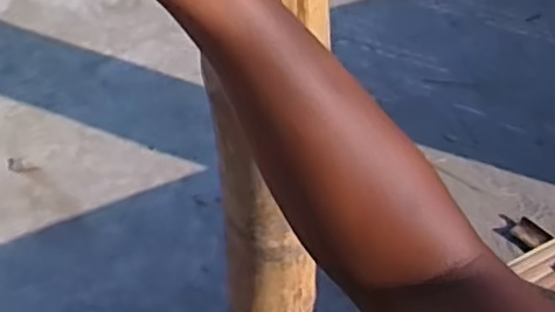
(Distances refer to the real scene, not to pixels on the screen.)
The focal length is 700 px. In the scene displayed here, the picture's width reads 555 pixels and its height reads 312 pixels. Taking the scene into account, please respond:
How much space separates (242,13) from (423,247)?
149mm

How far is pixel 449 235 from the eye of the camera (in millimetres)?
365

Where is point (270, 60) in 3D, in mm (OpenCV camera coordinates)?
(-3, -44, 323)

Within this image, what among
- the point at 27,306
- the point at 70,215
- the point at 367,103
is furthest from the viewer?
the point at 70,215

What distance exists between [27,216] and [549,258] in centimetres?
169.9

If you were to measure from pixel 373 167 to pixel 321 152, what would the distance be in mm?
29

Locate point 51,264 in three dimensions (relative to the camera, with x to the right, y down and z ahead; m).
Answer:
(-0.695, 0.336, 2.268)

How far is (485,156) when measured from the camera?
2.644 metres

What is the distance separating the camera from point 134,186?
2491 millimetres

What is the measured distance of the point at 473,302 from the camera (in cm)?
33.9

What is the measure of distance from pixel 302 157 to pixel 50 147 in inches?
95.52

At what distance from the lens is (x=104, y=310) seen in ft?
7.068

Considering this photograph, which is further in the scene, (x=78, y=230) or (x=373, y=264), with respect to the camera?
(x=78, y=230)

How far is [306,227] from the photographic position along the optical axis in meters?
0.370

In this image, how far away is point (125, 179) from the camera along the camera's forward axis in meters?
2.486

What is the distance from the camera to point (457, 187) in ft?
8.229

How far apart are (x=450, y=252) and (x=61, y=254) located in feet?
6.907

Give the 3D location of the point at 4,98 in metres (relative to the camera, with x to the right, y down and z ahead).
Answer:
(-1.025, -0.219, 2.749)

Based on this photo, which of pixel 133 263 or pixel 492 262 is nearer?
pixel 492 262

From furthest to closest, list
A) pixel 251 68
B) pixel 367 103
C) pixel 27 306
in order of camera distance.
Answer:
pixel 27 306 > pixel 367 103 > pixel 251 68

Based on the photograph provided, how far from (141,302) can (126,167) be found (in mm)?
533

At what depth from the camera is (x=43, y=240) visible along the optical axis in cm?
236.8

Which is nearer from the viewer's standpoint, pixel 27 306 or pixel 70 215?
pixel 27 306
